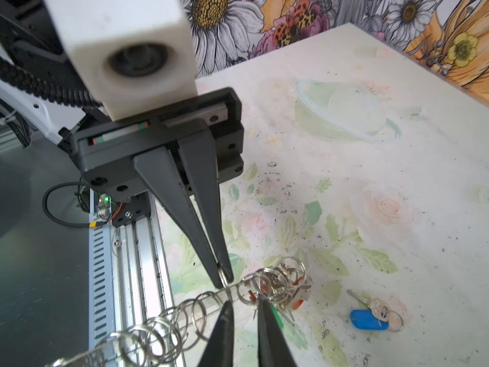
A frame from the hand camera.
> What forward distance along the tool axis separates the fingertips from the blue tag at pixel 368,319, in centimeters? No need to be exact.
about 11 cm
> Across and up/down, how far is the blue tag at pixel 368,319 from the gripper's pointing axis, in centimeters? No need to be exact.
right by 17 cm / down by 18 cm
